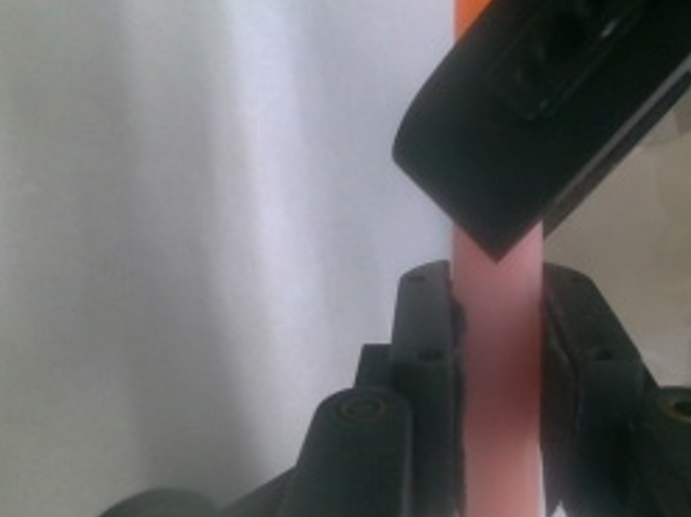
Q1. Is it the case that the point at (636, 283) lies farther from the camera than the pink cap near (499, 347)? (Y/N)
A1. Y.

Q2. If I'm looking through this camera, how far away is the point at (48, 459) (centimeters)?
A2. 10.9 cm.

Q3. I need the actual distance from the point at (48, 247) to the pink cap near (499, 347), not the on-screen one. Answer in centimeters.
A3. 8.3 cm.

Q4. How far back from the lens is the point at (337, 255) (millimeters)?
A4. 177 mm.

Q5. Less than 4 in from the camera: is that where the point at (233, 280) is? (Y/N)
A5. N.

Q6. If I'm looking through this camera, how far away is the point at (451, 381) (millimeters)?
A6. 74 mm.

